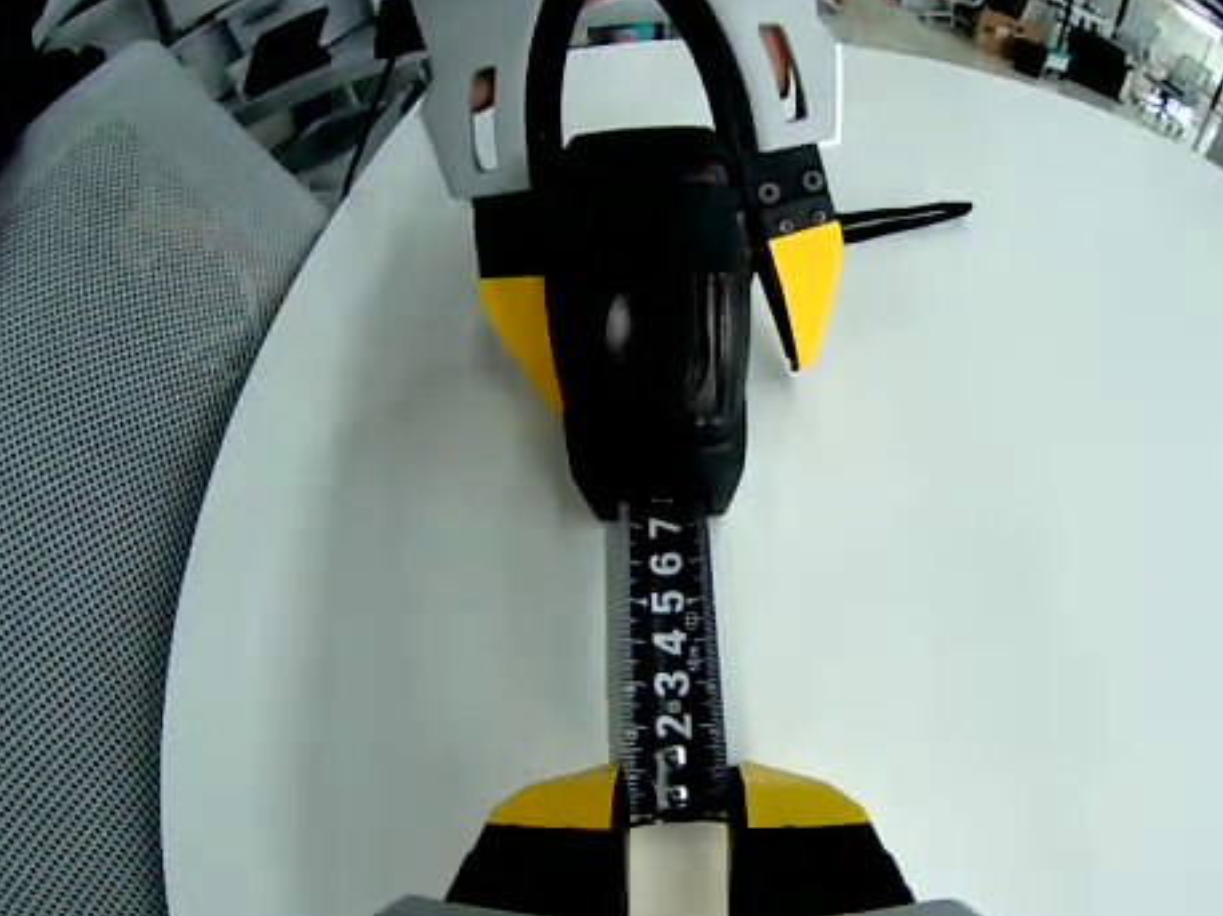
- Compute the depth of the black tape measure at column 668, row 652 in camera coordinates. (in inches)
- 4.9 in
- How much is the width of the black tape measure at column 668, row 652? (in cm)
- 2.1 cm
